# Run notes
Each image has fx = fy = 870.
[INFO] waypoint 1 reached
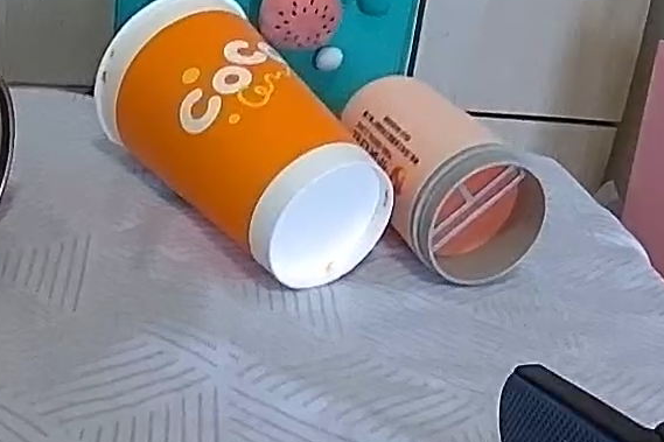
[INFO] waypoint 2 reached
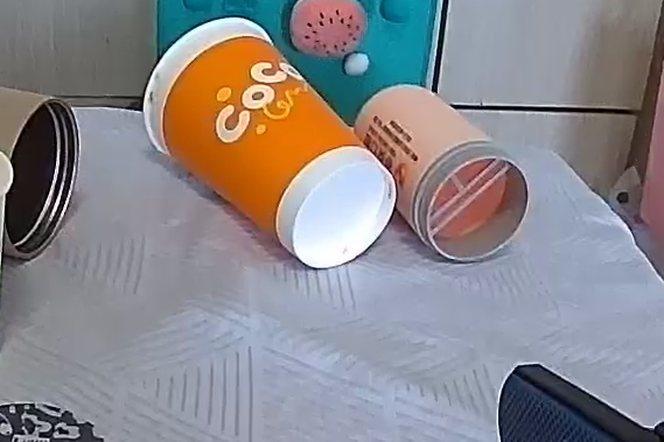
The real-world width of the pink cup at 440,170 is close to 56 mm.
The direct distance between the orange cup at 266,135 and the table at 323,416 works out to 146 mm.
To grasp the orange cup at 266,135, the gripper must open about 70 mm.
